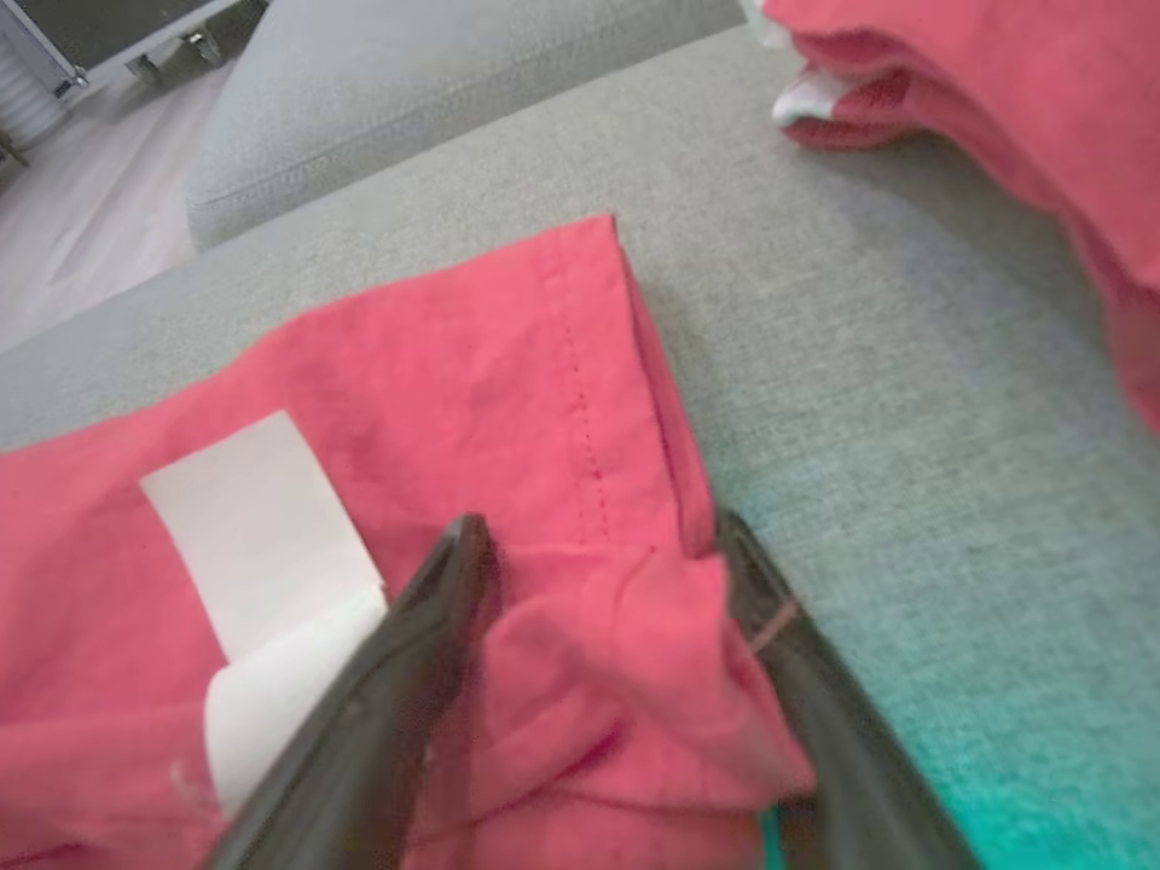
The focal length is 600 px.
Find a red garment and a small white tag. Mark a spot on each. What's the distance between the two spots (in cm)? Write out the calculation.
Red garment: at (502, 402), depth: about 10.9 cm
Small white tag: at (276, 557), depth: about 9.8 cm
Gap in the image plane: about 4.5 cm
Depth gap = 10.9 - 9.8 = 1.1 cm
Straight-line distance = sqrt(gap in the image plane^2 + depth gap^2) = sqrt(4.5^2 + 1.1^2) = 4.6 cm
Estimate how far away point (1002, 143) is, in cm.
8.9
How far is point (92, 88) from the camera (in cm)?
254.3
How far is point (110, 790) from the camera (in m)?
0.086
